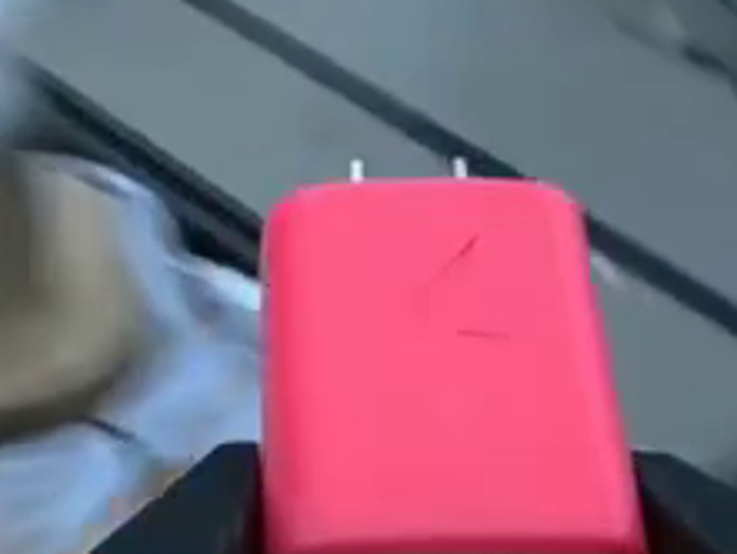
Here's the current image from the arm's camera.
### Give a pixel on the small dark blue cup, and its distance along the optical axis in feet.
Not in view

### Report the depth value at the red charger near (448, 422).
Approximately 0.3 ft

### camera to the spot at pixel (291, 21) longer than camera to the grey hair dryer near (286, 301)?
Not found

